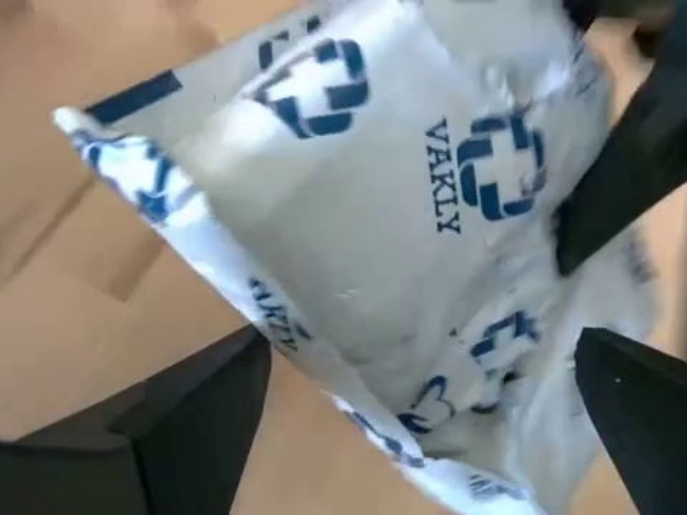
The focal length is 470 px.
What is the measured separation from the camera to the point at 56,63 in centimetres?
24.4

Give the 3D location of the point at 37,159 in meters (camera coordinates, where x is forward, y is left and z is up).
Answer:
(0.228, 0.142, 0.046)

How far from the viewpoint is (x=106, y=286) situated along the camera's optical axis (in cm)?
21.8

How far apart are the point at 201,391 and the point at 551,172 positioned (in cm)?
9.2

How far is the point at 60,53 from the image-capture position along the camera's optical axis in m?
0.247

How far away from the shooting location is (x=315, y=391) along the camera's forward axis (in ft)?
0.741

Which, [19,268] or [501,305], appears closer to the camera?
[501,305]

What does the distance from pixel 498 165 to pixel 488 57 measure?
0.076 feet

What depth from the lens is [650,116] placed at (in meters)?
0.105

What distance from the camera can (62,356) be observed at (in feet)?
0.671

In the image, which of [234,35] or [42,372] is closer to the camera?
[42,372]

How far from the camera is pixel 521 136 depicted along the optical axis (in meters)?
0.103

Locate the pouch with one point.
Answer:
(392, 215)

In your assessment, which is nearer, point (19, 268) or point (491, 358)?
point (491, 358)

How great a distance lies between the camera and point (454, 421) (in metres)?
0.110

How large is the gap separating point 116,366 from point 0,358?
4.3 cm

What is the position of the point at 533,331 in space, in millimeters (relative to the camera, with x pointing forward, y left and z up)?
(118, -50, -20)

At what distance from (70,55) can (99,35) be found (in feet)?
0.063
